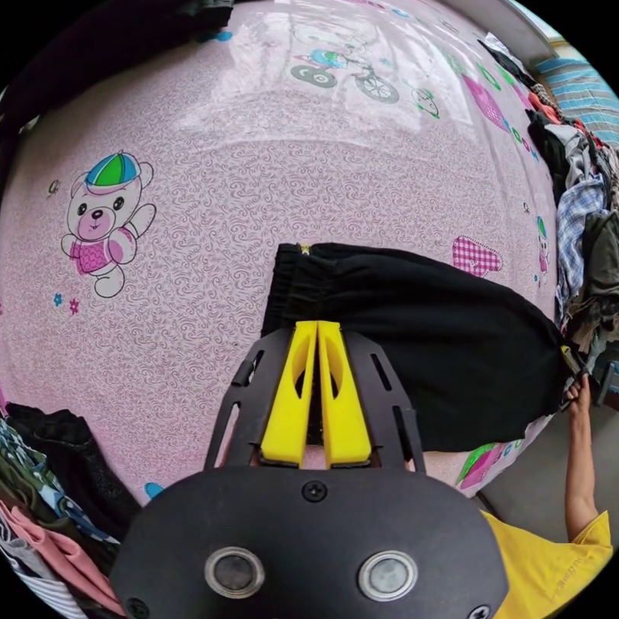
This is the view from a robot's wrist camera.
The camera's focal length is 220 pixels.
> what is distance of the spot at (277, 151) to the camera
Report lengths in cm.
Around 20.0 centimeters.
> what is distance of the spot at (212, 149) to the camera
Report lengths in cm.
Around 18.4 centimeters.
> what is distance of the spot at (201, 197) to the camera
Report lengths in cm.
Around 19.1 centimeters.
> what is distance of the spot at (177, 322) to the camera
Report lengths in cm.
Around 20.0 centimeters.
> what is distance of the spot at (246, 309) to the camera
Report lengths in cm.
Around 21.6 centimeters.
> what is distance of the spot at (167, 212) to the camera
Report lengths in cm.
Around 18.4 centimeters.
